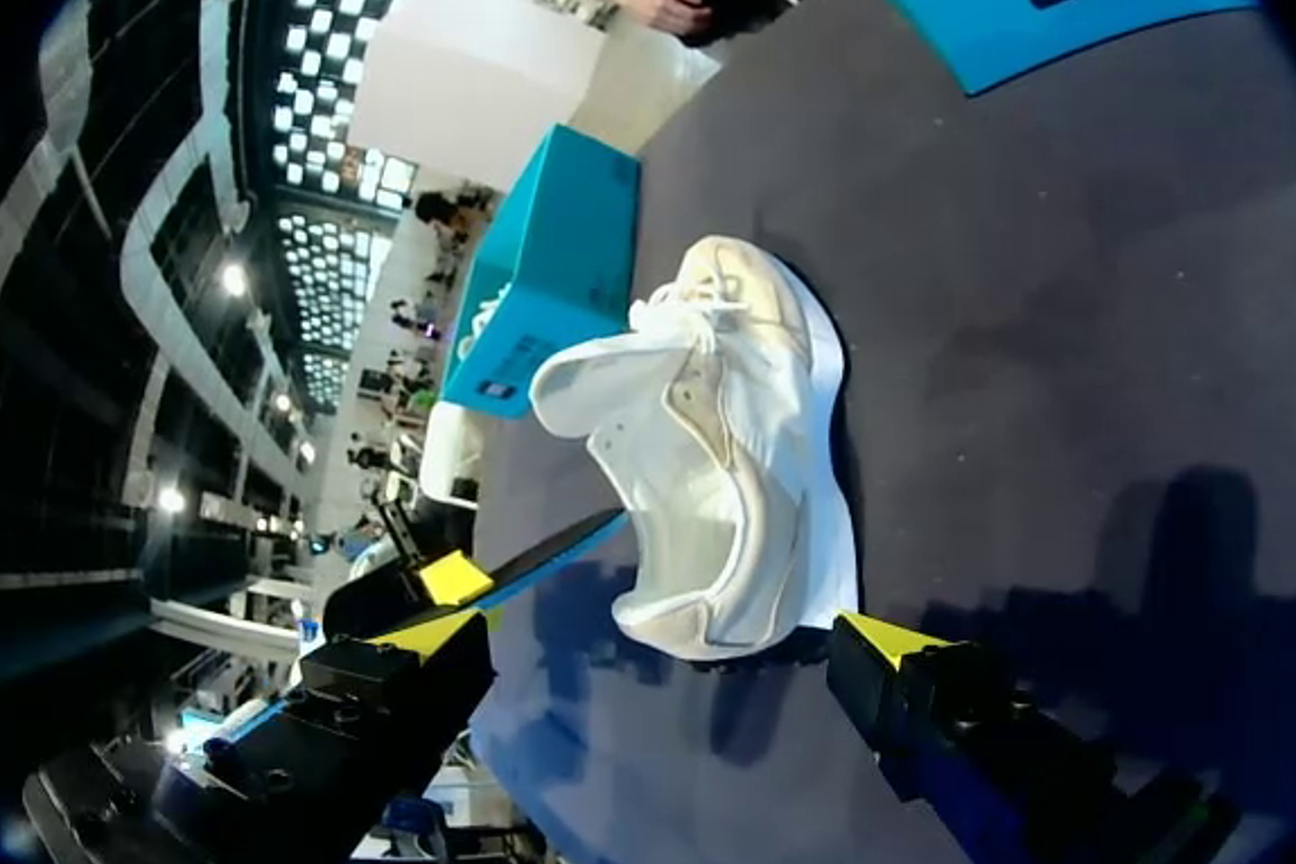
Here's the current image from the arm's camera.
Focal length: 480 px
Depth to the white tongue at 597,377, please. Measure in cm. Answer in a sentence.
From the viewpoint of this photo, the white tongue at 597,377 is 21.6 cm away.
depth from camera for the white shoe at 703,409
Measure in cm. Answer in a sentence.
The distance from the camera to the white shoe at 703,409 is 21.7 cm.
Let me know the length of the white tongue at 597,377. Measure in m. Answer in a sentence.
The estimate for the length of the white tongue at 597,377 is 0.082 m.
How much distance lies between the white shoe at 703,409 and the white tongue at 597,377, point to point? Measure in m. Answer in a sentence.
The Euclidean distance from the white shoe at 703,409 to the white tongue at 597,377 measures 0.051 m.
